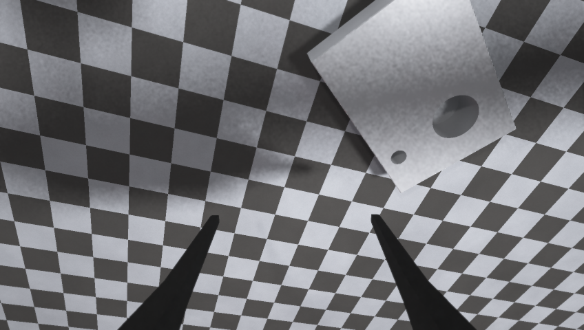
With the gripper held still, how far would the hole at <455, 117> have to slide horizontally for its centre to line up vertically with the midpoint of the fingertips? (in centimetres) about 11.5 cm
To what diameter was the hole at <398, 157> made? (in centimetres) about 1.1 cm
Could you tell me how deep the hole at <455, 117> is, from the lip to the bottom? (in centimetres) about 2.4 cm
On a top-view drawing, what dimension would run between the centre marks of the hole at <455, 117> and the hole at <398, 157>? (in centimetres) about 4.2 cm
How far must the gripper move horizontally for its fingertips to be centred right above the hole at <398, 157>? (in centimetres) about 7.5 cm
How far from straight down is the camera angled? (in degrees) about 31°
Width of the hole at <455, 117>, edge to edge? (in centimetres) about 2.9 cm
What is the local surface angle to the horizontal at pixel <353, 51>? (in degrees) about 0°
